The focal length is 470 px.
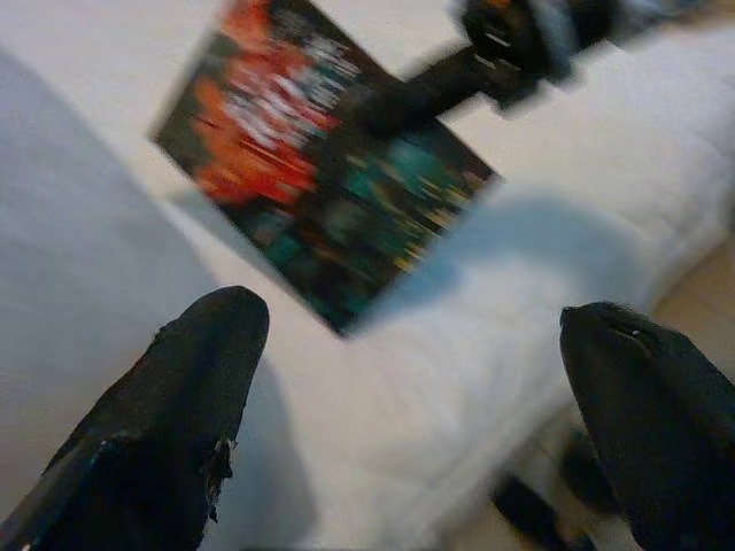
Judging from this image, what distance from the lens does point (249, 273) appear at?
0.315m

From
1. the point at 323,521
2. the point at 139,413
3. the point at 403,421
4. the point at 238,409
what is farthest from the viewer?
the point at 403,421

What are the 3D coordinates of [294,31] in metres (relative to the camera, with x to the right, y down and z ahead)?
(-0.048, -0.150, 0.285)

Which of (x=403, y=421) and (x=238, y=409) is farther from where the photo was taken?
(x=403, y=421)

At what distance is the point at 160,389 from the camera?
0.211 ft

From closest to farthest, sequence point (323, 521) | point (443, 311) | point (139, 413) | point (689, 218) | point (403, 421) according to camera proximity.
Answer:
point (139, 413) < point (323, 521) < point (403, 421) < point (443, 311) < point (689, 218)

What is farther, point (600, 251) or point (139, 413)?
point (600, 251)

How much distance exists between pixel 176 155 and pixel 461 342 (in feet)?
0.771

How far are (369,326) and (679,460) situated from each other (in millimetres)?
239

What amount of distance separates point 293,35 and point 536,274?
0.767ft

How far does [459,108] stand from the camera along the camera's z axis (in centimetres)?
26.8

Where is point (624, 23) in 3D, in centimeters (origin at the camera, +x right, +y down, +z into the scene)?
(13.2, -13.3, 24.4)

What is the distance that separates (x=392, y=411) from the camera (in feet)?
0.909

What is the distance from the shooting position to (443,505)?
277 millimetres

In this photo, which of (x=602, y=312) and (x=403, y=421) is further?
(x=403, y=421)

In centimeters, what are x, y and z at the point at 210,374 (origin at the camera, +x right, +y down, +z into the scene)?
(-2.5, 1.5, 7.3)

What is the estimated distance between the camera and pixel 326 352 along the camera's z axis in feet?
0.942

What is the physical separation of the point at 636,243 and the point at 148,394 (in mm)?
428

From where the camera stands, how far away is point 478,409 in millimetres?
297

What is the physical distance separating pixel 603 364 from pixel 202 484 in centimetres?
7.1

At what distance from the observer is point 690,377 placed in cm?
6.8

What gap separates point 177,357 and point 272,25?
0.277m

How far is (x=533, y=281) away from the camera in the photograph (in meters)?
0.344
